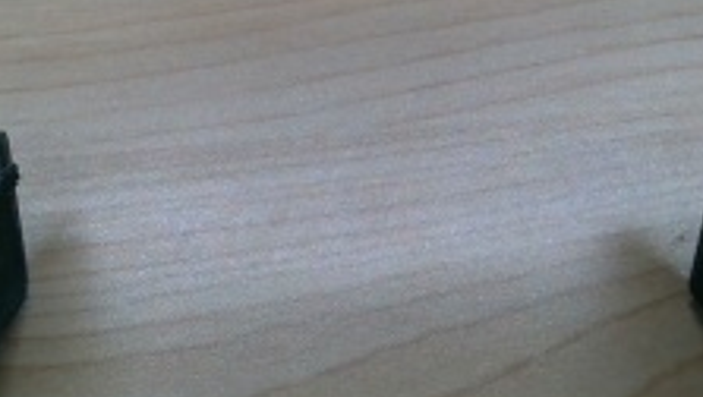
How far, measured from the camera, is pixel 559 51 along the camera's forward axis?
0.449 feet

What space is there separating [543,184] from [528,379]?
0.035m

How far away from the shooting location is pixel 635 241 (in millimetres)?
126

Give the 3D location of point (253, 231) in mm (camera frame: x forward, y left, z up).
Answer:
(121, 18, -6)

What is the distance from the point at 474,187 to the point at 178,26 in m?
0.065

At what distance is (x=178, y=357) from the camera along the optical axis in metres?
0.113

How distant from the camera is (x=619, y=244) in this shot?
12.6cm

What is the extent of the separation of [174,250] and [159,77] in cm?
3.4

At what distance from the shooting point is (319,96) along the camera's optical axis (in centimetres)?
13.0

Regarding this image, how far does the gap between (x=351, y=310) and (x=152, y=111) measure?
5.2 centimetres

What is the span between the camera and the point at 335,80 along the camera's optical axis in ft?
0.430

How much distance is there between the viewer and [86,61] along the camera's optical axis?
0.127m

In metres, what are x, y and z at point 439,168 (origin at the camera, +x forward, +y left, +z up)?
(0.127, -0.016, 0.006)

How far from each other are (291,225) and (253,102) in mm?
25

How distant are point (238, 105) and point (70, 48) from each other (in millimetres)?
36

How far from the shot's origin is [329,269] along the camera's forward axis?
120 millimetres

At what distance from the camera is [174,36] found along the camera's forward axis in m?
0.131

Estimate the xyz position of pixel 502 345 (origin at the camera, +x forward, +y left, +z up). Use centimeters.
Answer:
(11.9, -2.5, -2.4)
